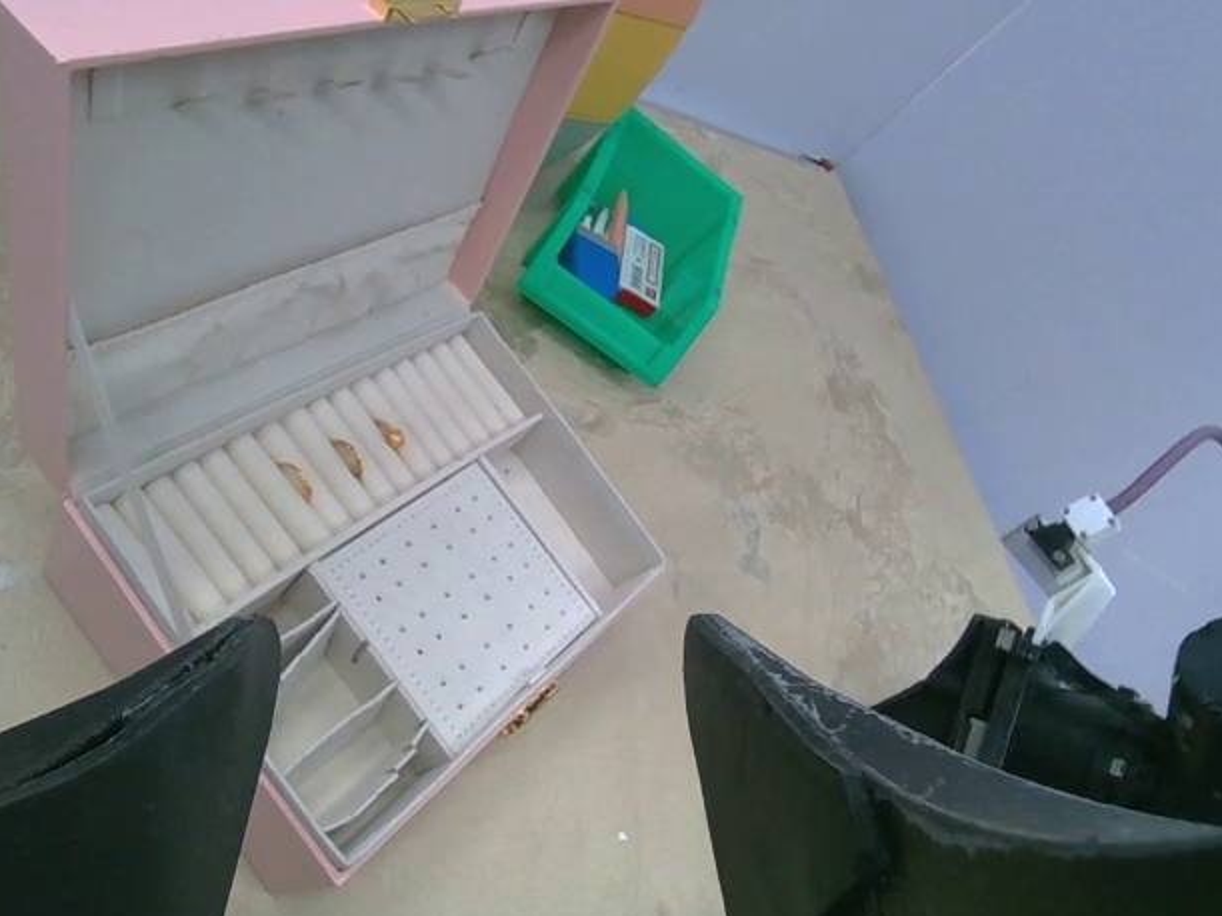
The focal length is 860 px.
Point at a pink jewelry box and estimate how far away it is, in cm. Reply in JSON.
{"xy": [313, 459], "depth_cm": 38.0}
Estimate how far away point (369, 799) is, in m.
0.32
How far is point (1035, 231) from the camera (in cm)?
81.5
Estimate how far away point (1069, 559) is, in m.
0.41
